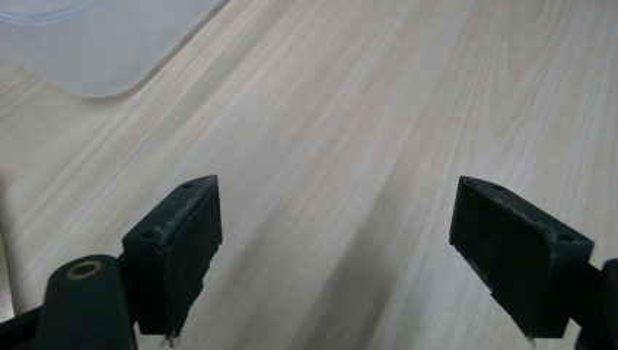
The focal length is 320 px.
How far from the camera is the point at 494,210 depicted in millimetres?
76

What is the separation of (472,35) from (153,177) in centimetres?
18.8

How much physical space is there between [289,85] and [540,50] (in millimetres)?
150

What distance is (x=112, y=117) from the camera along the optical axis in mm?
143

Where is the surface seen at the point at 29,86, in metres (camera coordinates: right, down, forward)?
(-0.129, -0.041, 0.145)

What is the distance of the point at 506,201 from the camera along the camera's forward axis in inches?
2.92

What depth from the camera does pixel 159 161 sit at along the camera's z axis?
13.7 cm

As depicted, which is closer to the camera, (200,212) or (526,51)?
(200,212)

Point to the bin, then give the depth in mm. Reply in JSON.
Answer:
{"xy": [94, 44], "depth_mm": 113}

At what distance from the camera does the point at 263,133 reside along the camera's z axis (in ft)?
0.480

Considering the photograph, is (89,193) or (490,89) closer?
(89,193)

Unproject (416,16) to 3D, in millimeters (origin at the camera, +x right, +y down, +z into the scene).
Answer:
(63, -94, 186)

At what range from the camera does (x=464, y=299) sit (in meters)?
0.124

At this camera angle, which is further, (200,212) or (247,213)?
(247,213)

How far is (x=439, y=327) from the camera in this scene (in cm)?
11.9

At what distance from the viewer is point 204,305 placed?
0.380 ft

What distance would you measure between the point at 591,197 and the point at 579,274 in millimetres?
118

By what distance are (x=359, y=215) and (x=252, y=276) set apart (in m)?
0.050
